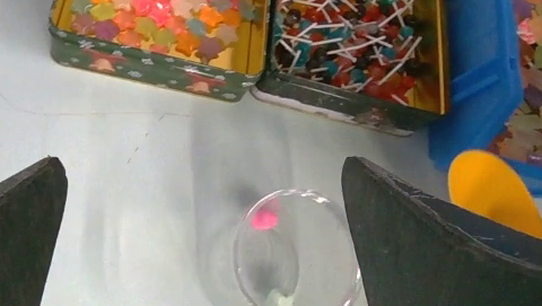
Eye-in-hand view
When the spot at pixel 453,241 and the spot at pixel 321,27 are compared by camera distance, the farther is the spot at pixel 321,27.
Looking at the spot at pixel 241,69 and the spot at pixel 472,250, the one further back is the spot at pixel 241,69.
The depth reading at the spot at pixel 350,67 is 47.7 centimetres.
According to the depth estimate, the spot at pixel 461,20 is 48.1 centimetres from the camera.
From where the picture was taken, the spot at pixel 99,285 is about 34.7 centimetres away.
